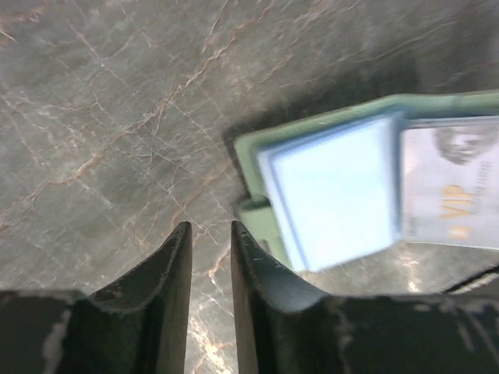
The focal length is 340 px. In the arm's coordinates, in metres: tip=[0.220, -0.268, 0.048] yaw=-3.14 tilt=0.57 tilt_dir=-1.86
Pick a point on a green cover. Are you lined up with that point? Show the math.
Green cover: at (488, 103)
Where the gripper would land: (197, 195)
Error right in the image ≈ 0.116 m
Error up in the image ≈ 0.054 m
Image right, in the arm's axes = (cos(yaw), sin(yaw)) = (cos(-3.14), sin(-3.14)) = (-1.000, -0.002)
Image up, in the arm's axes = (-sin(yaw), cos(yaw)) = (0.002, -1.000)
Move = error right × image right + error up × image up = 0.116 × (-1.000, -0.002) + 0.054 × (0.002, -1.000) = (-0.116, -0.054) m
New position = tip + move = (0.220, -0.268) + (-0.116, -0.054) = (0.104, -0.322) m
Distance to move = √((-0.116)² + (-0.054)²) = 0.128 m
Lined up (within 0.02 m)? 0.128 ≥ 0.02, so no
